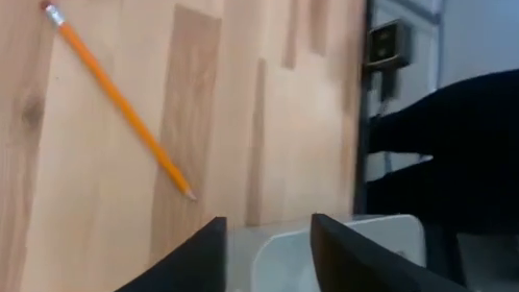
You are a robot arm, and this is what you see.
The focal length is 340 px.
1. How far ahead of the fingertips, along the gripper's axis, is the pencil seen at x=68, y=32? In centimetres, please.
17.4 centimetres
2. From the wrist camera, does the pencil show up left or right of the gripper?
left
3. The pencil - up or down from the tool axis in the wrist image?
up
